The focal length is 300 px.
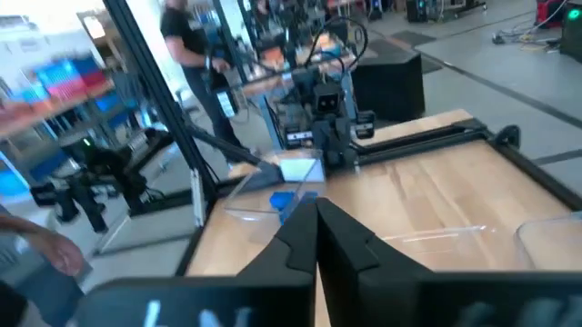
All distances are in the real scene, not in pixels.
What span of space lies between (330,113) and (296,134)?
8.0 cm

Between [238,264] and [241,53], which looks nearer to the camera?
[238,264]

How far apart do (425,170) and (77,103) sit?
13.652 feet

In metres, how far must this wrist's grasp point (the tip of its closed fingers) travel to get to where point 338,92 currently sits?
0.493

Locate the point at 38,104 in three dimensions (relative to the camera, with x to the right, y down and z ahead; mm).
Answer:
(-2810, -633, 3250)

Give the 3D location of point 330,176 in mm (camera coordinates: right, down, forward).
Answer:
(107, 42, 768)

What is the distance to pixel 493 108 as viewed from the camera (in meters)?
2.436

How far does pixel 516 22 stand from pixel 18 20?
21.259 ft

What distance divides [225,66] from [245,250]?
1.848 m

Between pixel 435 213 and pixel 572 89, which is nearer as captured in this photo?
pixel 435 213

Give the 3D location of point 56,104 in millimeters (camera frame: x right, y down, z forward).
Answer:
(-2719, -661, 3391)

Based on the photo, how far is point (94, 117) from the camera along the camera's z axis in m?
3.722

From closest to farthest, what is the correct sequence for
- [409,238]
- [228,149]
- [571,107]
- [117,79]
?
1. [409,238]
2. [228,149]
3. [571,107]
4. [117,79]

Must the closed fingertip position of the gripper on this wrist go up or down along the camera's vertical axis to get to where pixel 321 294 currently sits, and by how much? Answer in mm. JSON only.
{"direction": "down", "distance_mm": 200}

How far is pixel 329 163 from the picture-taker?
30.52 inches

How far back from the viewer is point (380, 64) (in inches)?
98.44

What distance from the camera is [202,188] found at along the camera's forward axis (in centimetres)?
80.6

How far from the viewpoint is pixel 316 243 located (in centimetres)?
7.0

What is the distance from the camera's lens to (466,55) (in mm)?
3709

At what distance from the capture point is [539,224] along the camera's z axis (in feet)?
1.529

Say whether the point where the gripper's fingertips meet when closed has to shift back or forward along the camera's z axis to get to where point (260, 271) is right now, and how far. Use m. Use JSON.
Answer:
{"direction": "back", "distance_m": 0.052}

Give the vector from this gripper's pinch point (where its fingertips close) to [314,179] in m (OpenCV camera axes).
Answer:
(0.053, 0.030, 0.653)

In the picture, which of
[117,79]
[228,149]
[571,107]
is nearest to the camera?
[228,149]

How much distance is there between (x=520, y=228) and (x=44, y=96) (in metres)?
4.382

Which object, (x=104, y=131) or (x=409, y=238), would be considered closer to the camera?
(x=409, y=238)

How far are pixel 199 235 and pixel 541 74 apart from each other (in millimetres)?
3378

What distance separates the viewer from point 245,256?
61.0cm
